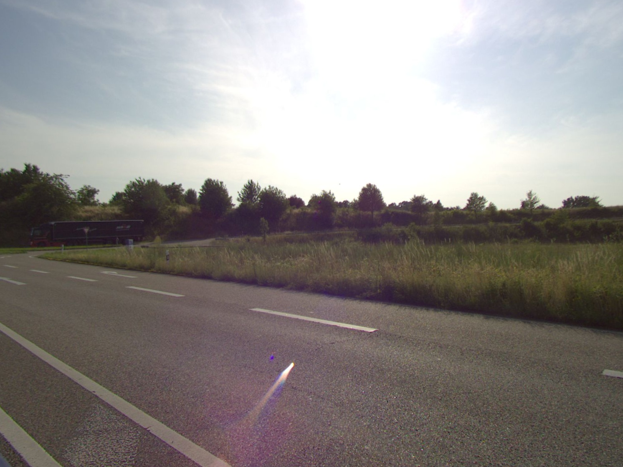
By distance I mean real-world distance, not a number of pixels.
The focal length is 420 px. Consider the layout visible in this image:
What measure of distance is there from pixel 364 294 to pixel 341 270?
1.56 metres

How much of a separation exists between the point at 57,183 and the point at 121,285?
235ft

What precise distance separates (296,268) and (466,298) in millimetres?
6121

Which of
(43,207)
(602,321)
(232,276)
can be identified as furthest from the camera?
(43,207)

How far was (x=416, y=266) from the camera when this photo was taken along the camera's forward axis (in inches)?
427

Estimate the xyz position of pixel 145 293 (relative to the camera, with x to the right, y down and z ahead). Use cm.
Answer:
(-458, 161, 1145)

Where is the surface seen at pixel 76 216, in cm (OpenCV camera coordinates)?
(-4147, -291, 7280)

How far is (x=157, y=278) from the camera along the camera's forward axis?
16892 millimetres

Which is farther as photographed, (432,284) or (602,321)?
(432,284)

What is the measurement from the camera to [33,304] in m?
9.46

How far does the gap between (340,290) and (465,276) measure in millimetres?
3270

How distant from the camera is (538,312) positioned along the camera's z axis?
801 centimetres

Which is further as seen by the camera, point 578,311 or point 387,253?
point 387,253

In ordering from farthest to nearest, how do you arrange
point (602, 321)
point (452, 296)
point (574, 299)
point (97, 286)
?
point (97, 286)
point (452, 296)
point (574, 299)
point (602, 321)

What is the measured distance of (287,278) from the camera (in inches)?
524

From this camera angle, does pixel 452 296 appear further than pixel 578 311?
Yes

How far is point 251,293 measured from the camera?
38.7ft

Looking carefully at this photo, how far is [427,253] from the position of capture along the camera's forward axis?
1270 cm

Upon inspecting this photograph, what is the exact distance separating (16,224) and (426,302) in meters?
79.1

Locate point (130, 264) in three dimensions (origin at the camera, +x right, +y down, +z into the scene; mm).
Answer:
(-9671, 1604, 22137)

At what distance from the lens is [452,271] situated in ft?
38.1

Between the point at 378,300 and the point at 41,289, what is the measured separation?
402 inches

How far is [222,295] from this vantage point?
1114 centimetres
